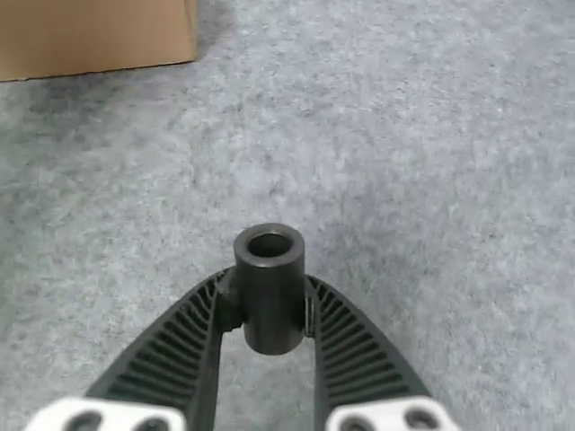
Question: Compute the depth of the dark sleeve located at (269, 283) in camera coordinates.
Answer: Approximately 11.2 cm.

Question: Compute the depth of pixel (84, 16) in camera coordinates.
Answer: Approximately 24.6 cm.

Question: Compute the depth of pixel (352, 145) in camera coordinates.
Answer: Approximately 28.8 cm.

Question: Compute the depth of pixel (557, 103) in camera coordinates.
Answer: Approximately 32.9 cm.

Question: Compute the depth of pixel (212, 247) in camera coordinates.
Answer: Approximately 24.6 cm.

